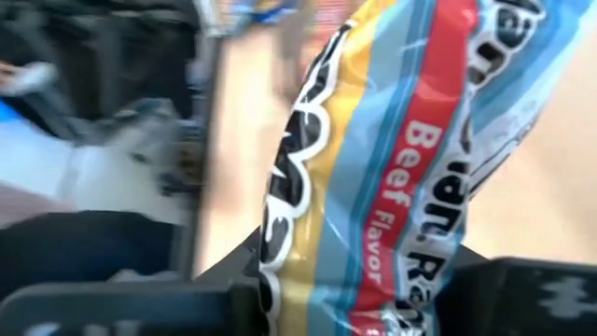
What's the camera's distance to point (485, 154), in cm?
About 6.0 cm.
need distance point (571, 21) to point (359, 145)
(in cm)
About 4.4 cm.
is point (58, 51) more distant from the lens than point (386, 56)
Yes.
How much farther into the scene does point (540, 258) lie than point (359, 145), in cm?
About 15.5 cm.
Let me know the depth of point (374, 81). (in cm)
About 5.6 cm.
